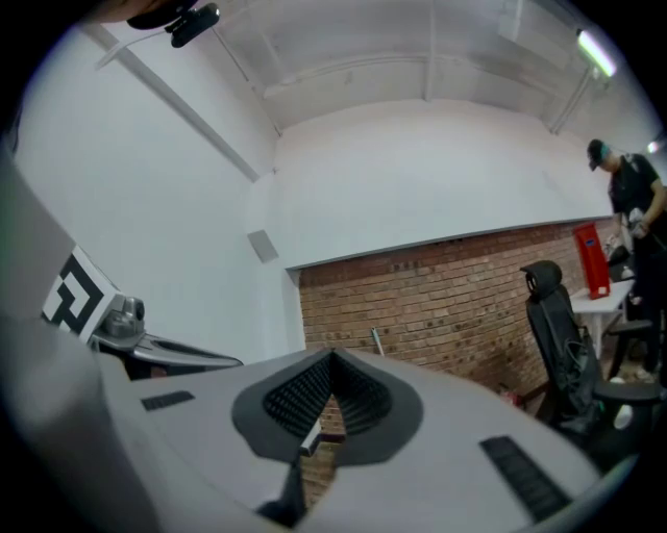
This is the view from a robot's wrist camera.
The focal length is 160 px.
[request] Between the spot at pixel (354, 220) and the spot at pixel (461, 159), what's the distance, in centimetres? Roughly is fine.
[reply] 100 centimetres.
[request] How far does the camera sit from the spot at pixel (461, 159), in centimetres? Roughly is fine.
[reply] 87 centimetres.
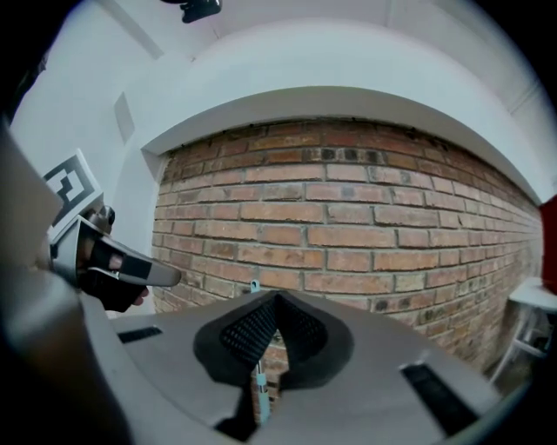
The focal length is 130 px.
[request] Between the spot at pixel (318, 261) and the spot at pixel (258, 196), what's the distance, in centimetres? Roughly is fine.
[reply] 24 centimetres.
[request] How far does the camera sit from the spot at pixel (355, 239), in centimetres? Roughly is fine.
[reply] 30 centimetres.
